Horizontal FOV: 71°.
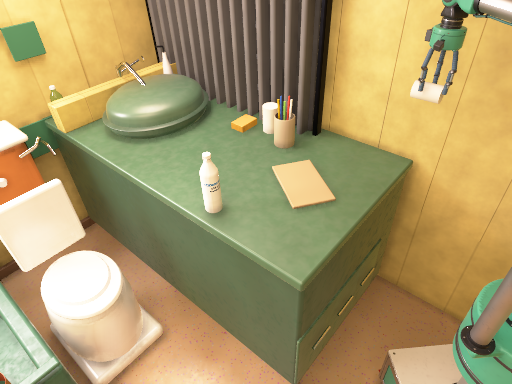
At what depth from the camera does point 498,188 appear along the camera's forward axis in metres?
1.608

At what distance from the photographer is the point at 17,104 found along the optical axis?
7.099 feet

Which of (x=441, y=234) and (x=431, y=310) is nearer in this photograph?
(x=441, y=234)

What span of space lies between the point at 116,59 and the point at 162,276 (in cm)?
152.7

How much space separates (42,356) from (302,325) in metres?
1.149

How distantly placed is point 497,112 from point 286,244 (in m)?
1.006

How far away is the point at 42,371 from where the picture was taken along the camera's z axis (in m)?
1.462

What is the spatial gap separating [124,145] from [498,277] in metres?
2.081

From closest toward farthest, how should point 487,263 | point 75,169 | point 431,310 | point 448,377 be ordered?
point 448,377
point 487,263
point 431,310
point 75,169

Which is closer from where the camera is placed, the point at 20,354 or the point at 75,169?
the point at 20,354

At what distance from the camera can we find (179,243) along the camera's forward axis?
1.865 metres

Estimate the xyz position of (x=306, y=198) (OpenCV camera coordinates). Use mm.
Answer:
(221, 28, 1583)

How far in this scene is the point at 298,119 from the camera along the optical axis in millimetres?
1983

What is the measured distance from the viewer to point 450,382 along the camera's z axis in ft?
5.131

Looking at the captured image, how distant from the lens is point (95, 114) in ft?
7.298

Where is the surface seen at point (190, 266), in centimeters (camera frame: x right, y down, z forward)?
(-34.9, 39.7, 192.7)

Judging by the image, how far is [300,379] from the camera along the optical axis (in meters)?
1.834

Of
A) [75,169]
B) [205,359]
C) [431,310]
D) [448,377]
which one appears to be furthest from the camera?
[75,169]

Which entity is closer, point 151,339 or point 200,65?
point 151,339

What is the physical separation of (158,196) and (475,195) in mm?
1481

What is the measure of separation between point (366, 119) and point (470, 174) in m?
0.549

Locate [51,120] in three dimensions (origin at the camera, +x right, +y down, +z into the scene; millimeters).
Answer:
(-1286, -450, 2276)

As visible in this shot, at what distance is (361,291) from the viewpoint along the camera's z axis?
209.3 cm
